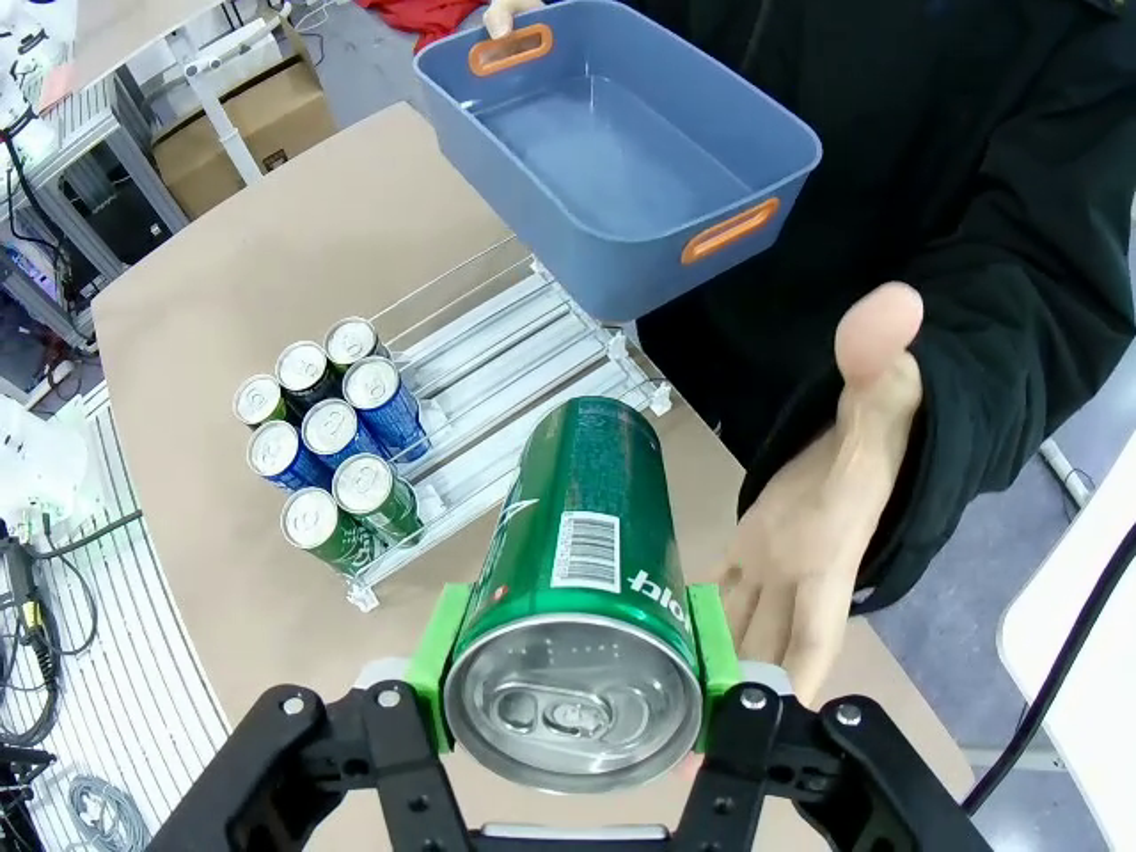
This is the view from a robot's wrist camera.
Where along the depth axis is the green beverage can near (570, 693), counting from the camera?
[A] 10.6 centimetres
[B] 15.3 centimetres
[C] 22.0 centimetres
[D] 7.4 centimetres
A

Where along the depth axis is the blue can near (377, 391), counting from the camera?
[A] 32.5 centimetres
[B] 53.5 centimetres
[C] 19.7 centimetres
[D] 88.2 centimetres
B

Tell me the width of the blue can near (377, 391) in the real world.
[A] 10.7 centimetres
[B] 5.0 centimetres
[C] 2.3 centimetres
B

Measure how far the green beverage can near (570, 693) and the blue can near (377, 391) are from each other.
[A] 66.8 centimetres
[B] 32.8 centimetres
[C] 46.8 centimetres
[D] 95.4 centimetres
C

